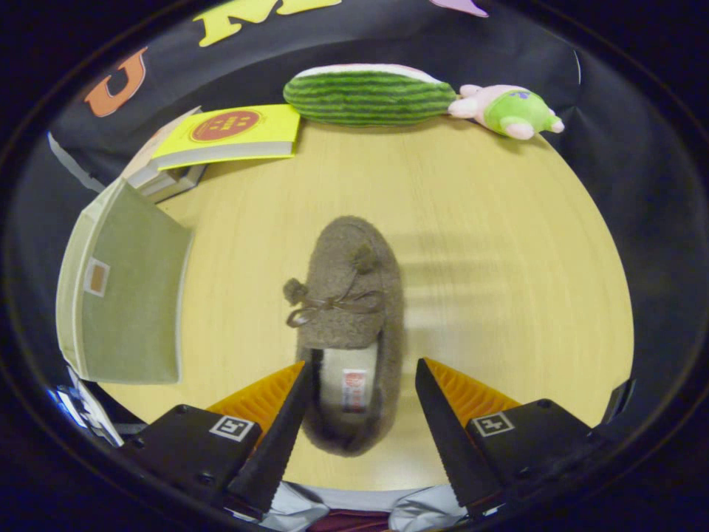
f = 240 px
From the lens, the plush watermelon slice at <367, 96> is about 25 centimeters away.
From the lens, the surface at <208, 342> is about 23 centimeters away.
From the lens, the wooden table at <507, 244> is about 22 centimeters away.
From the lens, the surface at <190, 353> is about 23 centimeters away.
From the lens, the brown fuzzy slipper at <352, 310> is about 16 centimeters away.
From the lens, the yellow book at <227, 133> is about 30 centimeters away.
